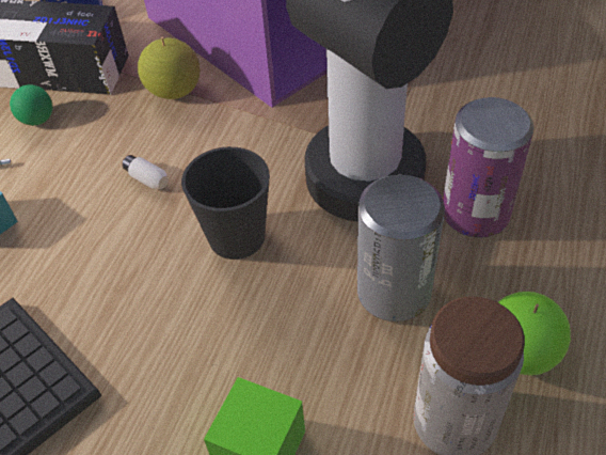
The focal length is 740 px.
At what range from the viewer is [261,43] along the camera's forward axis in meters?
0.757

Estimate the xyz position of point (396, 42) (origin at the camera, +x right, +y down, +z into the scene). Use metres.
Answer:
(0.070, -0.139, 0.554)

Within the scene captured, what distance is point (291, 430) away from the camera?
1.748ft

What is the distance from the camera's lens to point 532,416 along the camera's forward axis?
1.884ft

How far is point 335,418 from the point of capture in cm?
58.3

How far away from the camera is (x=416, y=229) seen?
0.544m

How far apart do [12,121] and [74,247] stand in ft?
0.672

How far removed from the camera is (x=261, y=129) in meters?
0.798

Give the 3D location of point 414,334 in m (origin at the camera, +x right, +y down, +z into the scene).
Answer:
(0.096, 0.092, 0.627)

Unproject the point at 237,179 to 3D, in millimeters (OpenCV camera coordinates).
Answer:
(-60, -44, 687)

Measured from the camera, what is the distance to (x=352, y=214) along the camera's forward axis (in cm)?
69.6

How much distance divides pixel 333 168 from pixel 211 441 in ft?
0.964

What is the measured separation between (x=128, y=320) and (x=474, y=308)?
12.40 inches

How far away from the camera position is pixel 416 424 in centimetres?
56.0

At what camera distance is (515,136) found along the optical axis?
1.974ft
